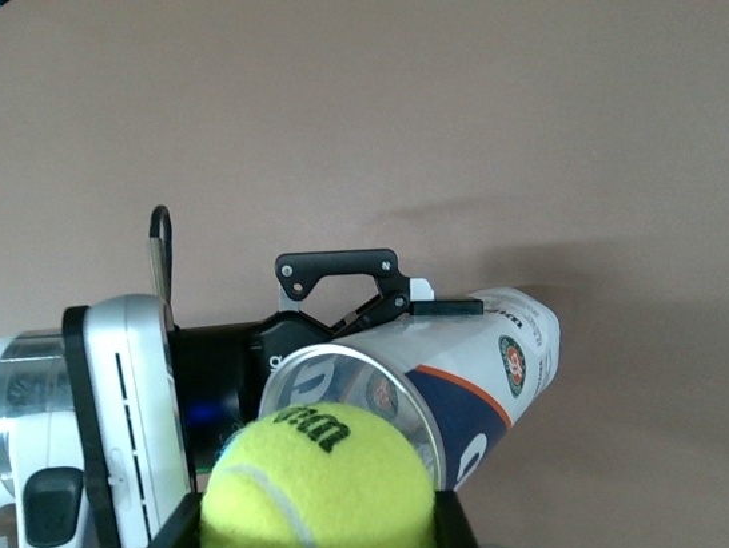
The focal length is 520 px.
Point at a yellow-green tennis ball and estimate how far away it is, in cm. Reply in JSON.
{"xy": [317, 524], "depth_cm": 11.7}
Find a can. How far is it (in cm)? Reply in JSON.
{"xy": [453, 380], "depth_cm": 19.5}
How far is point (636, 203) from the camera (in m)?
0.297
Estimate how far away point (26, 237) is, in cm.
68.4
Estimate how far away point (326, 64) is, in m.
0.393
